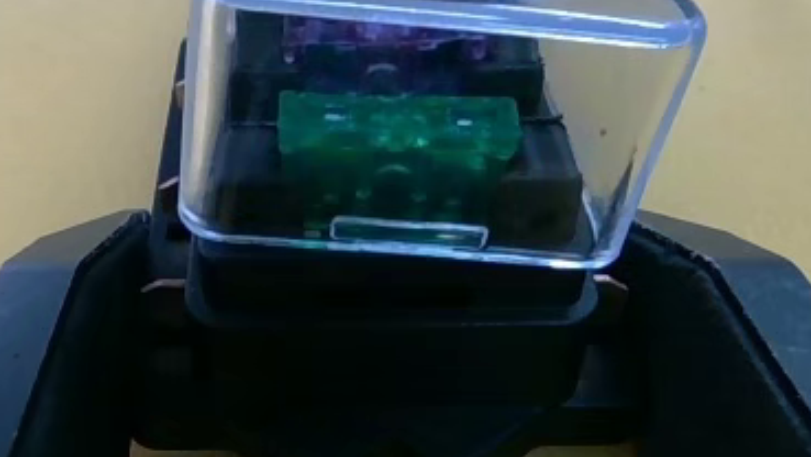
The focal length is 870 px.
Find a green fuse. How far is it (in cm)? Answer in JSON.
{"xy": [409, 159], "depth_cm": 7.6}
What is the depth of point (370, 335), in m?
0.077
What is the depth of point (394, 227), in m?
0.076
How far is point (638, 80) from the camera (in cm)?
7.0
